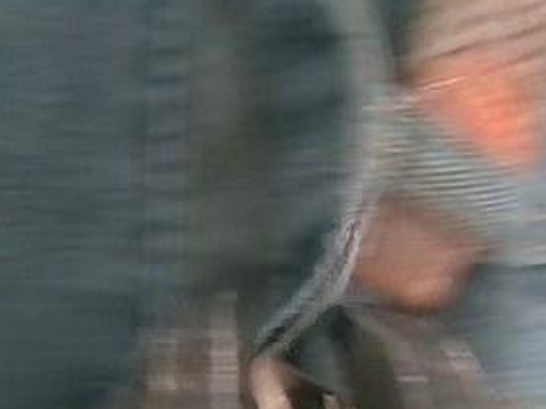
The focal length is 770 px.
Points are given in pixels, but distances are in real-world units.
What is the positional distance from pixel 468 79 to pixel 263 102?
0.153 feet

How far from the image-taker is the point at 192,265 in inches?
4.09

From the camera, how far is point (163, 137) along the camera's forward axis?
0.109 m

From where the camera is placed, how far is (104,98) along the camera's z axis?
113 millimetres

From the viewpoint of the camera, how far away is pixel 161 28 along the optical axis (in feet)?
0.373

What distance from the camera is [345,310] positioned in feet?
0.306

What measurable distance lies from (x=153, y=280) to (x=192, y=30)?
0.127 ft

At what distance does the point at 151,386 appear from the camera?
7.1 cm

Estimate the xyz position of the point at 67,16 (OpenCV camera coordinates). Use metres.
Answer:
(-0.032, -0.029, 0.119)

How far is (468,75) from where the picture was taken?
0.463ft

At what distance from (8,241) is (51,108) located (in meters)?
0.022

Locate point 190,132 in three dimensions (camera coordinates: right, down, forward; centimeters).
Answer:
(-1.2, -1.0, 11.1)

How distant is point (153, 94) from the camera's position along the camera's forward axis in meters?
0.110

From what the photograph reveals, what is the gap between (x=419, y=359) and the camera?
0.255 ft

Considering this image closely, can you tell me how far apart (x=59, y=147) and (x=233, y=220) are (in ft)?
0.094

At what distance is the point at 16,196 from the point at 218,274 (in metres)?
0.031

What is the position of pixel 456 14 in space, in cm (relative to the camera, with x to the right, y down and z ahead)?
(3.2, -3.3, 13.8)
